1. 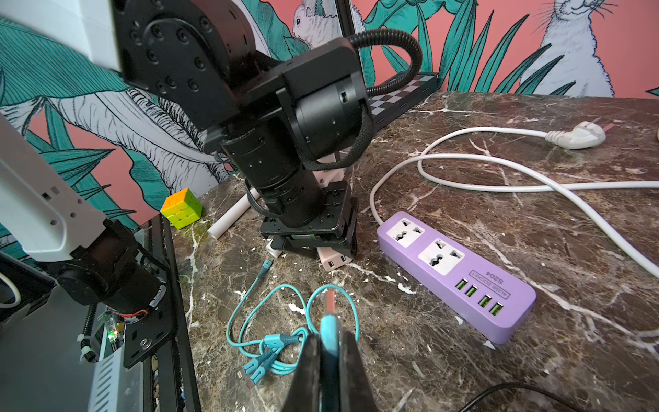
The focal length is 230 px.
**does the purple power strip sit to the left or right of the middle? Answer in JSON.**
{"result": "right"}

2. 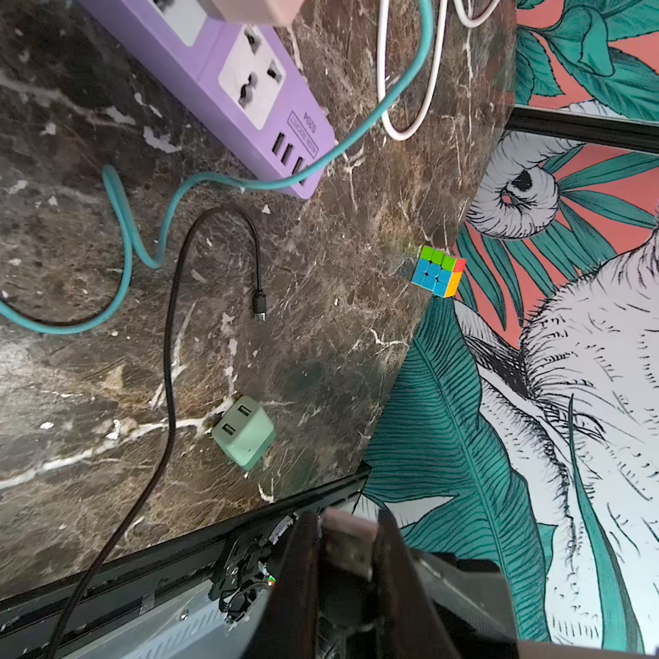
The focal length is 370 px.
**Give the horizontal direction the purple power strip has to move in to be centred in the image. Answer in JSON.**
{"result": "right"}

